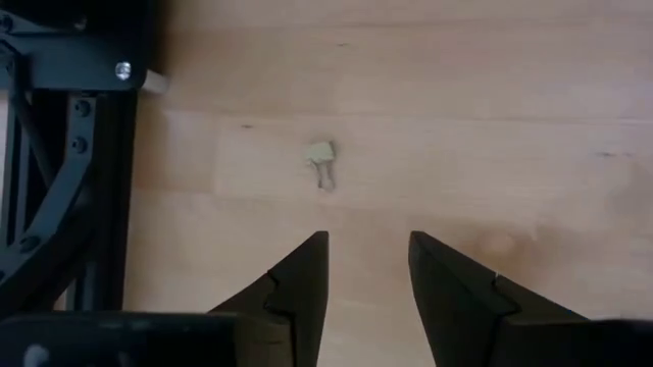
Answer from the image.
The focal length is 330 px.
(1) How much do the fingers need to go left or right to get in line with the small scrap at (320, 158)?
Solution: Left by 1.5 cm
